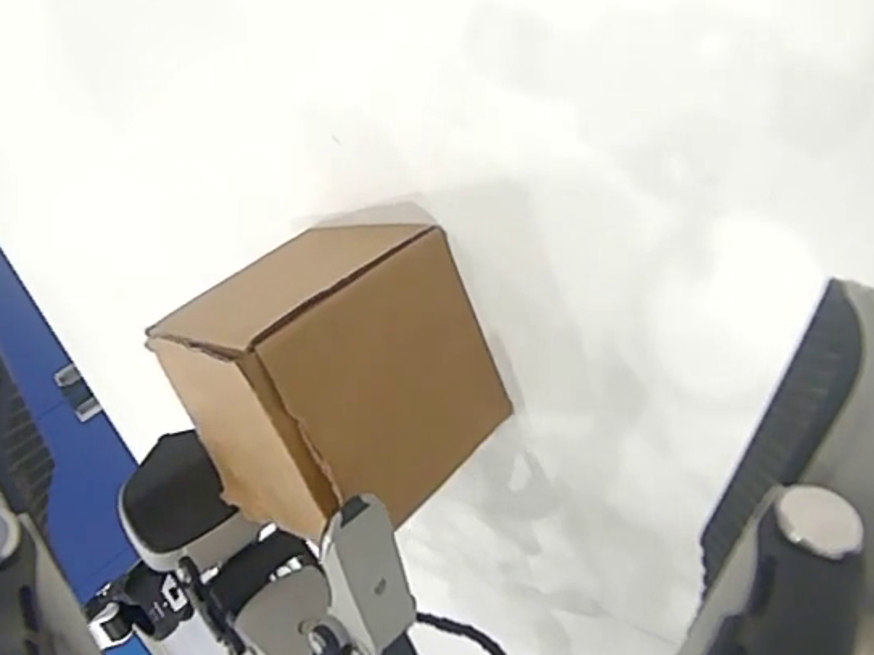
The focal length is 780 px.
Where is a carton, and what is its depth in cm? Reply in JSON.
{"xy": [345, 378], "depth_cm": 24.0}
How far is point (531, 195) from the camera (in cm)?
22.3
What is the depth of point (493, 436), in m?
0.296
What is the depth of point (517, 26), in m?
0.199
